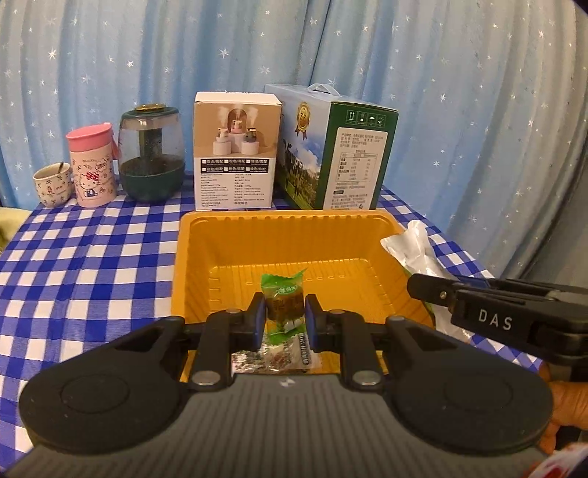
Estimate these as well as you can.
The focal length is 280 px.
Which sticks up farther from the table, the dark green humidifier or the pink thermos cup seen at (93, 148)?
The dark green humidifier.
